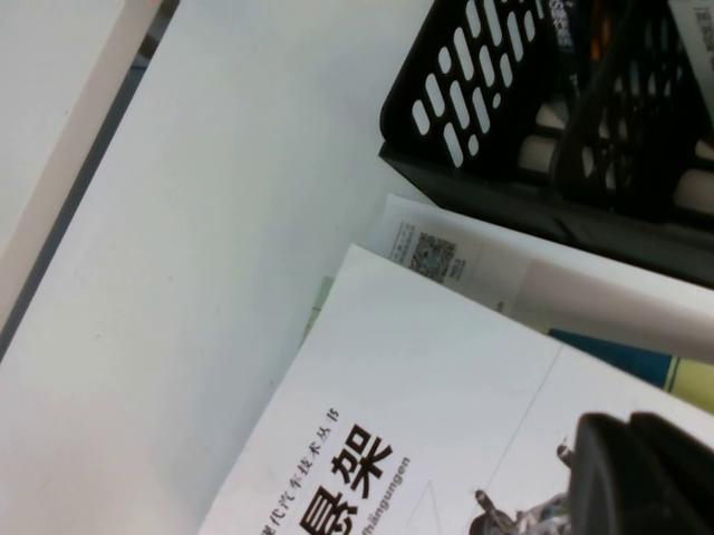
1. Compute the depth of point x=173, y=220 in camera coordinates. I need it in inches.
20.3 inches
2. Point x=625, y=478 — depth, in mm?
92 millimeters
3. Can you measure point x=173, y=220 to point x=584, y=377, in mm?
368 millimeters
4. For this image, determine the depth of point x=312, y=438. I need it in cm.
28.1 centimeters
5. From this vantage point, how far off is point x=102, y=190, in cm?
58.2 centimeters
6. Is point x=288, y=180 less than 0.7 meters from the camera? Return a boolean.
true
